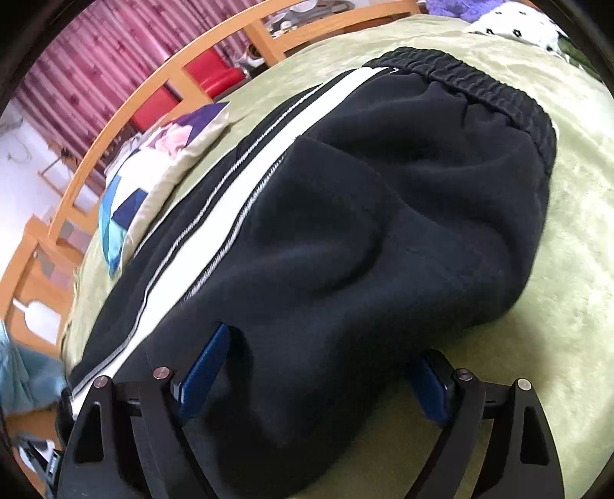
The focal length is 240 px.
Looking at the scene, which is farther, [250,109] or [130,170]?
[250,109]

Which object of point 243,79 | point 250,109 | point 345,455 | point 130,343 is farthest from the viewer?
point 243,79

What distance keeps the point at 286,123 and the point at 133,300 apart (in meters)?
0.235

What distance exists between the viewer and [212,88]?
108.0cm

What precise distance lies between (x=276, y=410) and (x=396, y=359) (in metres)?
0.057

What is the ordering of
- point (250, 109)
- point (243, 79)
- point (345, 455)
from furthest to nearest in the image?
point (243, 79), point (250, 109), point (345, 455)

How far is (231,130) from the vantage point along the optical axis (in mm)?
369

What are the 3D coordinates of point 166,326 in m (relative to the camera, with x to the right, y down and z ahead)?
(-0.095, 0.042, 0.130)

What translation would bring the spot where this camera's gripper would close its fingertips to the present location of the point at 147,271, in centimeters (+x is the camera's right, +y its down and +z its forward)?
(-17.0, -2.7, 7.3)

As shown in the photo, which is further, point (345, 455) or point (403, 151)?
point (403, 151)

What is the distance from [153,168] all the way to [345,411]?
40.9cm

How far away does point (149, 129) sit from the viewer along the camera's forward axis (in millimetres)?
1163

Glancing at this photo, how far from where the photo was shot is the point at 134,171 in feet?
0.973

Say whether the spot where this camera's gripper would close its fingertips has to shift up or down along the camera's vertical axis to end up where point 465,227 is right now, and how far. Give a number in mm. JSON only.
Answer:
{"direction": "up", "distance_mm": 54}

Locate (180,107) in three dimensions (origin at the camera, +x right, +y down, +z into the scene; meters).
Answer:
(-0.406, -0.479, 0.535)

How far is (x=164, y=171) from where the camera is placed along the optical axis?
310 mm

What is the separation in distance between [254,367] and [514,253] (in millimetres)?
139

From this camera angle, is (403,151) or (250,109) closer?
(403,151)

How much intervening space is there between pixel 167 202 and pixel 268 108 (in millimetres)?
239

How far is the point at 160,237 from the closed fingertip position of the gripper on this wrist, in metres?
0.191

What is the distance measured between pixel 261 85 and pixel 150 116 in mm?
1495

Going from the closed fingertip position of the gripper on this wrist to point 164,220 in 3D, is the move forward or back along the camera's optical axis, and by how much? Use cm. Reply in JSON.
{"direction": "forward", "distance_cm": 8.6}

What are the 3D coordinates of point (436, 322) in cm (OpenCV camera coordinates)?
(4.9, 2.4, 8.1)

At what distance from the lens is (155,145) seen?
313 mm

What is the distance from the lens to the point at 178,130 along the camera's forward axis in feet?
1.055

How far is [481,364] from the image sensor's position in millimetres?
77

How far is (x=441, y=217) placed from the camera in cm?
10.6
